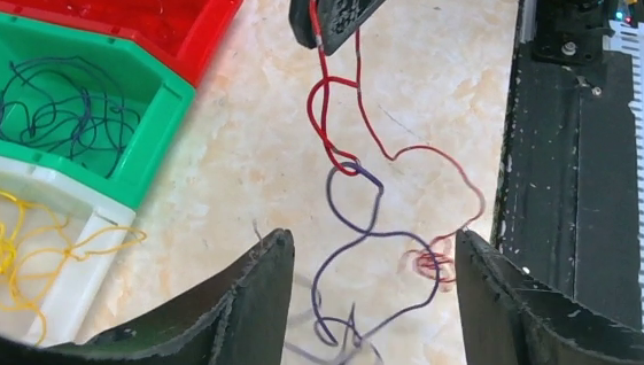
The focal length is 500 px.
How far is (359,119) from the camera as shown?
1.520ft

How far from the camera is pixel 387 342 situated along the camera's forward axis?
375 millimetres

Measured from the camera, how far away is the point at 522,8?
51.1cm

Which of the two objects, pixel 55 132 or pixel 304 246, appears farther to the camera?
pixel 55 132

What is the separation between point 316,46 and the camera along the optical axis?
0.15 meters

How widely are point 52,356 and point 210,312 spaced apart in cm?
4.4

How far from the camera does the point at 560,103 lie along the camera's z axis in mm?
453

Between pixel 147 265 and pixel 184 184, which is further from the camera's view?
pixel 184 184

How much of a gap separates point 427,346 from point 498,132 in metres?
0.20

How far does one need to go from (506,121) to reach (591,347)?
42.8cm

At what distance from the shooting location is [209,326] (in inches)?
3.23

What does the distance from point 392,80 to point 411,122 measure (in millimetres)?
51

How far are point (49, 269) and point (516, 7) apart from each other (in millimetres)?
505

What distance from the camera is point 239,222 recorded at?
427 mm

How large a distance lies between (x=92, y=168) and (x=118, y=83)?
0.08m

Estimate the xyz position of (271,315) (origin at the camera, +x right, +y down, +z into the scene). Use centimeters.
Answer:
(-1.2, 3.1, 12.0)

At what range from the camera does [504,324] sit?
0.09 metres

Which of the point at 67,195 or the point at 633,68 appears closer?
the point at 67,195

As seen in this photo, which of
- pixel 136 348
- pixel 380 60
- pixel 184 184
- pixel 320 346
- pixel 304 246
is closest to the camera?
pixel 136 348

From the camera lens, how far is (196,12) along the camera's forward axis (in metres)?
0.52

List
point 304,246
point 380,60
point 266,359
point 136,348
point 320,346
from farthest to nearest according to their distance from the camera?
1. point 380,60
2. point 304,246
3. point 320,346
4. point 266,359
5. point 136,348

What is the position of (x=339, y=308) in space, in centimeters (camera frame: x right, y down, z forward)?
(1.4, 9.8, 38.9)

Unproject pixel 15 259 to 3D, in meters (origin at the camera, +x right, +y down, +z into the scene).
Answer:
(-0.242, 0.062, 0.418)
